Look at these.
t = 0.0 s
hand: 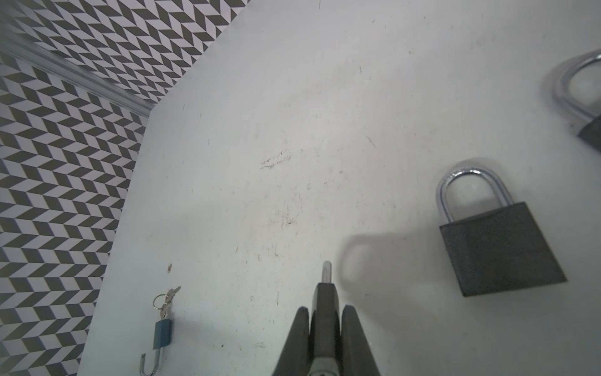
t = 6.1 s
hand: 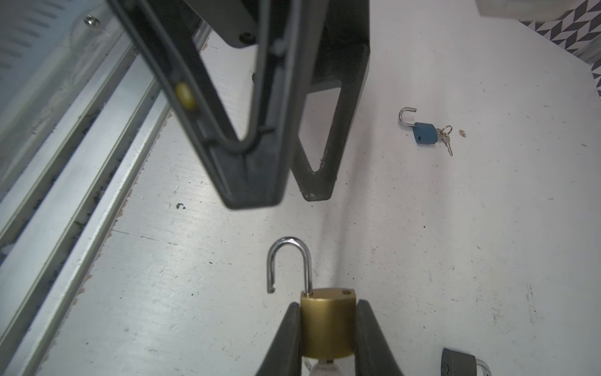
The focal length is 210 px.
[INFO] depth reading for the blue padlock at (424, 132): 258 mm.
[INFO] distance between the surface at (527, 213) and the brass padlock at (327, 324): 350 mm.
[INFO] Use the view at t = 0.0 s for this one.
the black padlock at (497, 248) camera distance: 81 mm.
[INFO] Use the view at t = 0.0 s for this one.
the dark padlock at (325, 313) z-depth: 86 mm.
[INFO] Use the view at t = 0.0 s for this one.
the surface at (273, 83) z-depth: 234 mm.
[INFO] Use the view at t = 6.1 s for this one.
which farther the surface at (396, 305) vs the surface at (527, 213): The surface at (527, 213).
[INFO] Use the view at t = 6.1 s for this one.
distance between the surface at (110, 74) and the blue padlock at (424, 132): 316 mm.
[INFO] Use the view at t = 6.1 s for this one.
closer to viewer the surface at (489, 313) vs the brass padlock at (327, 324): The brass padlock at (327, 324).
